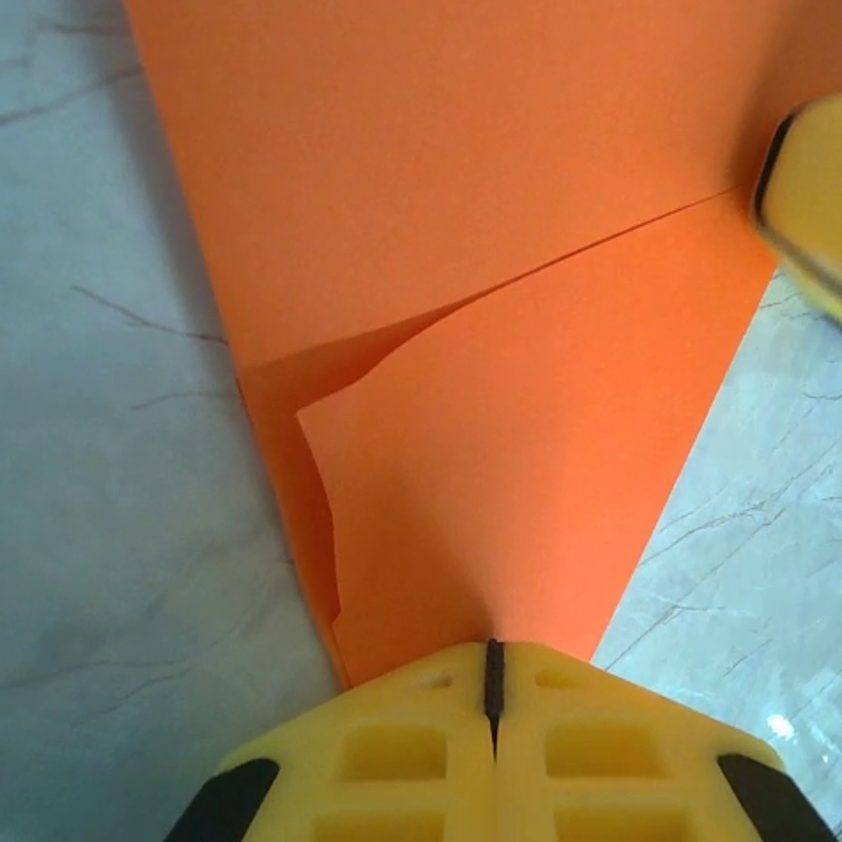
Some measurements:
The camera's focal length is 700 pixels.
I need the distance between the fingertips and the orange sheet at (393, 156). 6.7 cm
